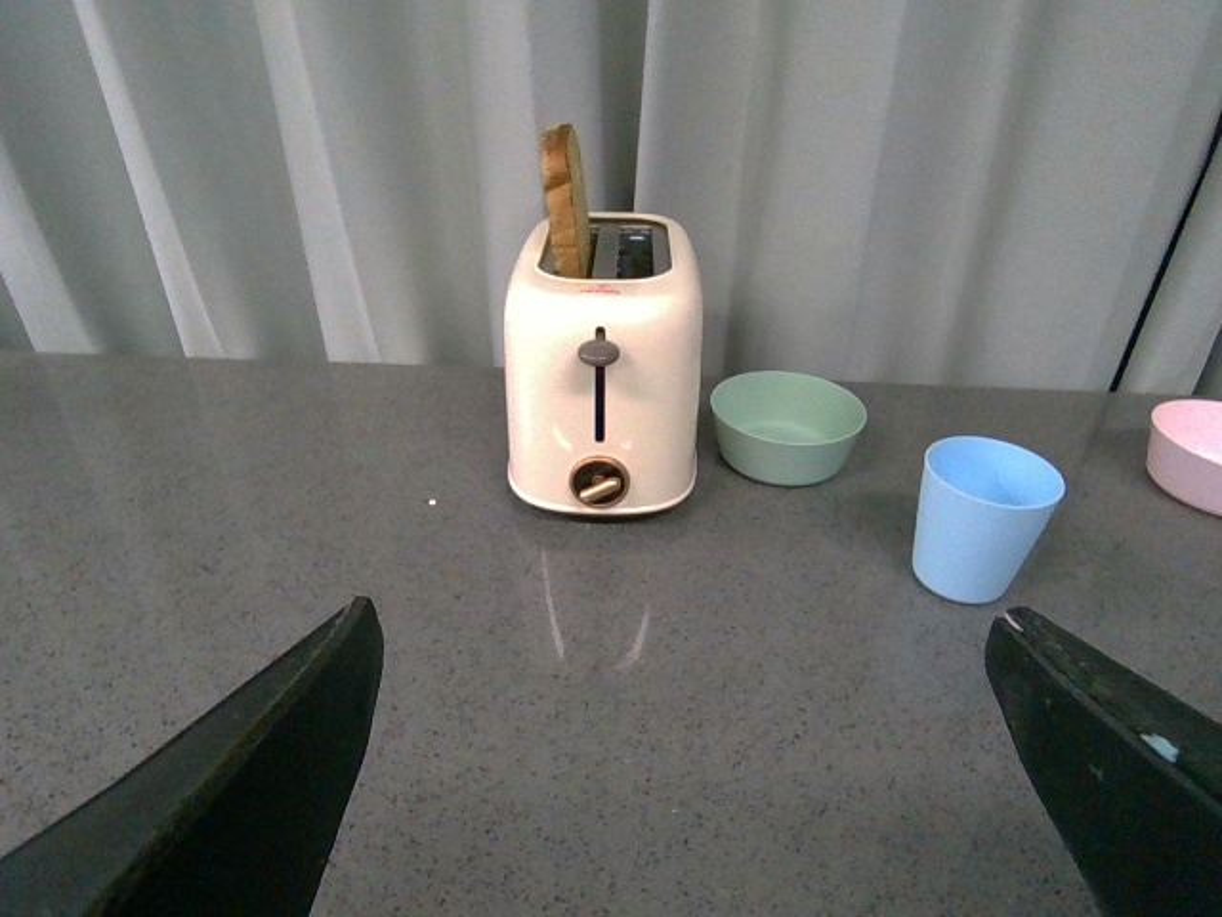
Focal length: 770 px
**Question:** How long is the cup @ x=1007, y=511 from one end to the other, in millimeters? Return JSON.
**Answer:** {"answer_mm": 103}

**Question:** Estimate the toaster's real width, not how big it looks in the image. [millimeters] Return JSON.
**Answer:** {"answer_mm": 123}

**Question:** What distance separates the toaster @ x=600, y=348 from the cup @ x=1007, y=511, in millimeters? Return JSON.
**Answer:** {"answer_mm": 245}

